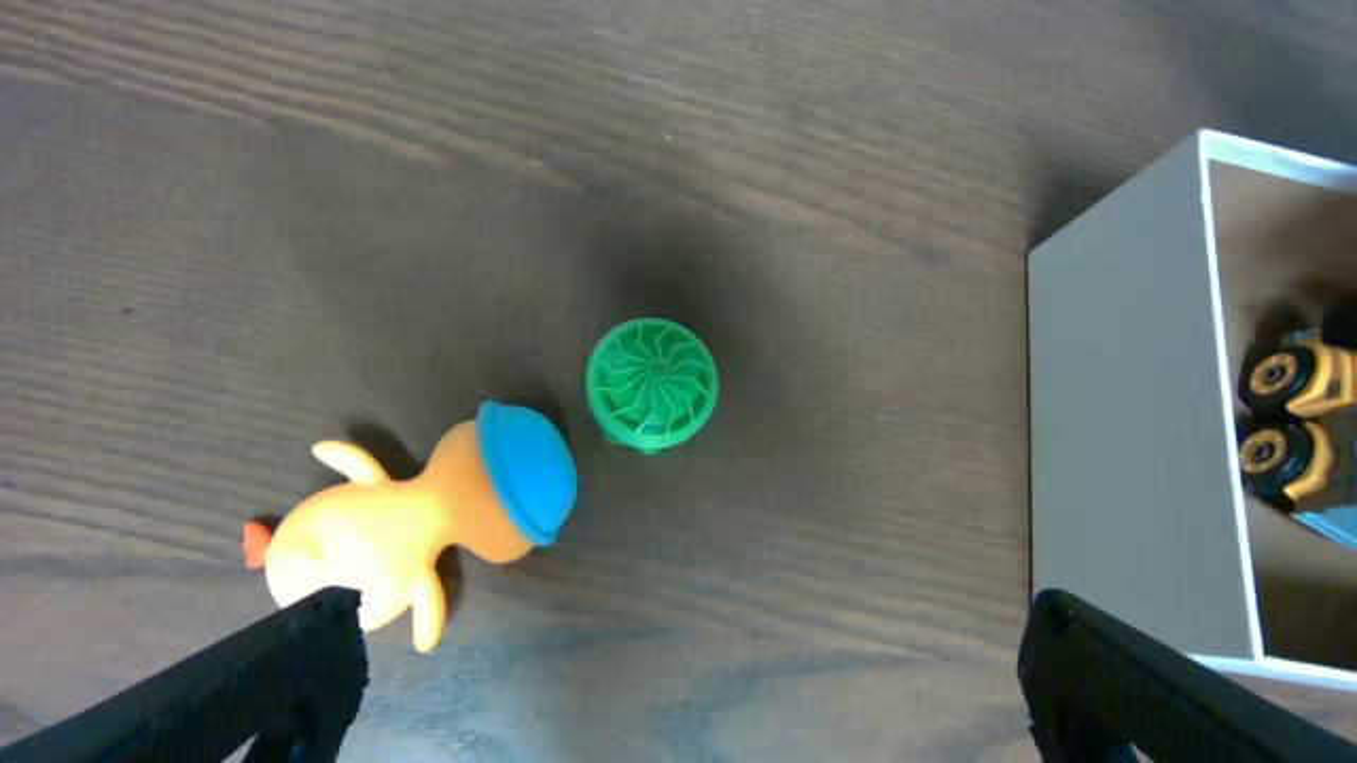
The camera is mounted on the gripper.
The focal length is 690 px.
<question>If the robot turned its wrist camera as little as possible so that the yellow-orange duck toy near <361, 539> ended up dead centre, would it turn right or left?</question>
<answer>Left</answer>
<question>Want the yellow-orange duck toy near <361, 539> farther from the image centre? Push it from which side, right or left?</question>
<answer>Right</answer>
